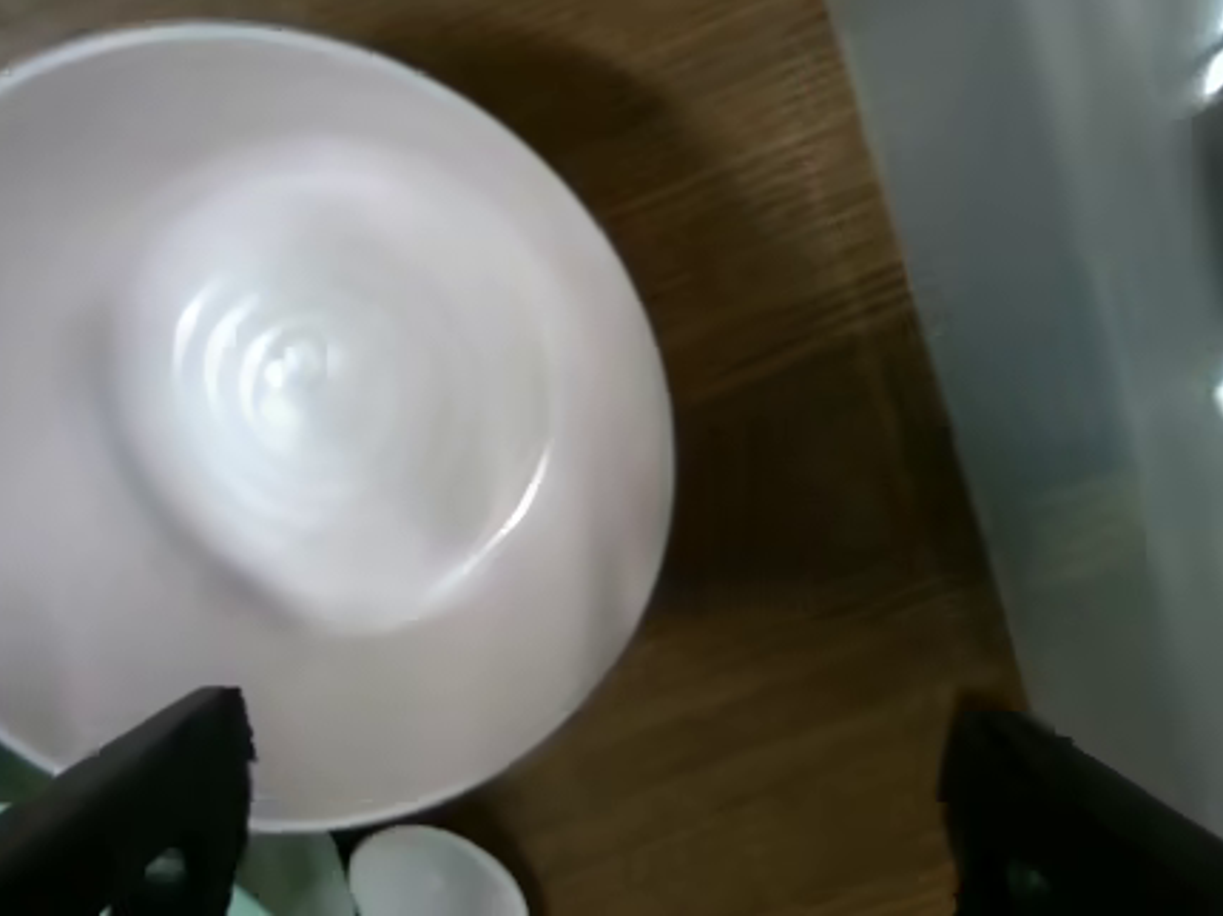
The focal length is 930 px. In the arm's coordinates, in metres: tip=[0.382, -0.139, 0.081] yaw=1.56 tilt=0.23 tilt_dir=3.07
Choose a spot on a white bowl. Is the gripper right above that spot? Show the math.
White bowl: pixel (246, 419)
Where the gripper would land: (591, 532)
Offset right in the image ≈ -0.066 m
Offset up in the image ≈ 0.010 m
Image right, in the arm's axes = (cos(yaw), sin(yaw)) = (cos(1.56), sin(1.56)) = (0.011, 1.000)
Image up, in the arm's axes = (-sin(yaw), cos(yaw)) = (-1.000, 0.011)
Move = offset right × image right + offset up × image up = -0.066 × (0.011, 1.000) + 0.010 × (-1.000, 0.011) = (-0.011, -0.066) m
Target = tip + move = (0.382, -0.139) + (-0.011, -0.066) = (0.371, -0.205) m
Length of the move = √((-0.011)² + (-0.066)²) = 0.067 m
Lined up (within 0.02 m)? 0.067 ≥ 0.02, so no
